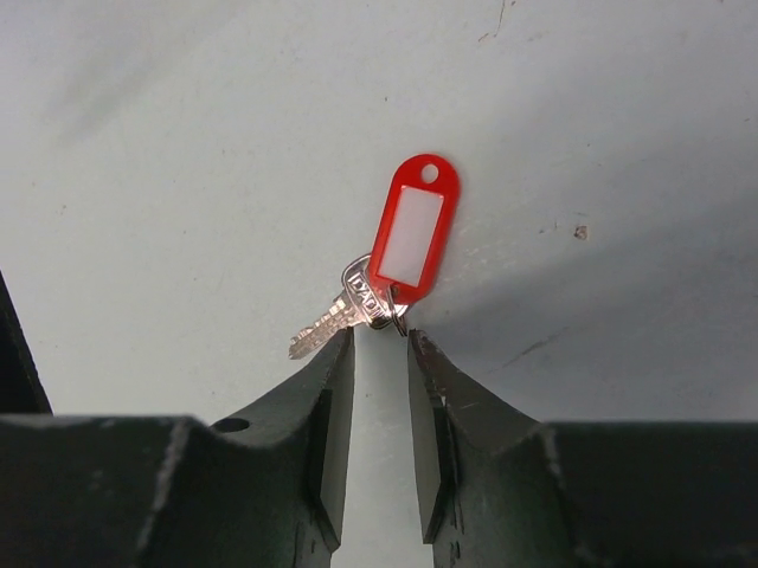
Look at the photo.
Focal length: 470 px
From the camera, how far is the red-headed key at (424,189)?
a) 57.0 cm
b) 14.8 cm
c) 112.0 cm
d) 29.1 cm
b) 14.8 cm
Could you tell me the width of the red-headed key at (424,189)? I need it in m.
0.022 m
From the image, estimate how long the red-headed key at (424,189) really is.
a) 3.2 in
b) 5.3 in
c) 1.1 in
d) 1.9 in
d) 1.9 in
